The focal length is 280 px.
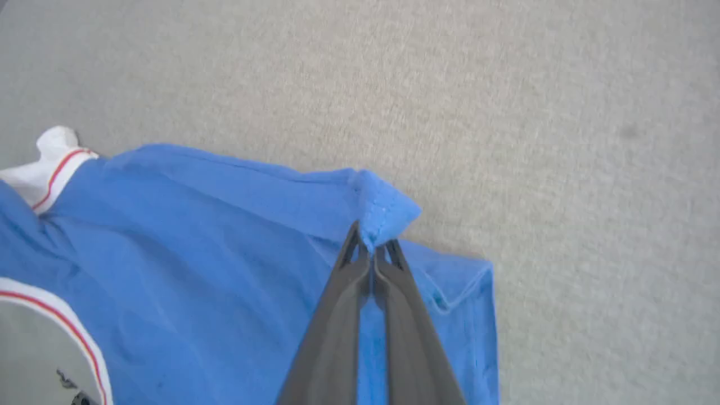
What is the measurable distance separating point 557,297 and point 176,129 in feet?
0.938

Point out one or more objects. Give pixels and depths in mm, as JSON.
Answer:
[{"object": "garment", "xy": [197, 252], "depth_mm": 185}]

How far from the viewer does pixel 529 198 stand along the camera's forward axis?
0.162m

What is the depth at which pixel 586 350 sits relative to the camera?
0.468 feet

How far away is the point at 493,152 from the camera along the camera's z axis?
0.561 feet

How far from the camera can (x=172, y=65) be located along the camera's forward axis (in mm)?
235

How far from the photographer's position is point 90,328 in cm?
18.4

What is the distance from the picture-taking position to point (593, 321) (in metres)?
0.144

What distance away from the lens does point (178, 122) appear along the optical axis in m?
0.221

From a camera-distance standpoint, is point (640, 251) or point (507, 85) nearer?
point (640, 251)

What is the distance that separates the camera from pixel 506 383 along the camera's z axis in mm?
148

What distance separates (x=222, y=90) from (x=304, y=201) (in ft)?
0.437

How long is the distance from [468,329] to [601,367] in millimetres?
71

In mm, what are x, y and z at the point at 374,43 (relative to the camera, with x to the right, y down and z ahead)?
(10, -116, 203)

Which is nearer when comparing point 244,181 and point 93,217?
point 244,181

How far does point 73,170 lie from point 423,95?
11.03 inches

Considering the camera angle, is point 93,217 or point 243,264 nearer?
point 243,264

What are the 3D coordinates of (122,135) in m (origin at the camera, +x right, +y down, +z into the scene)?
(-0.204, -0.056, 0.232)
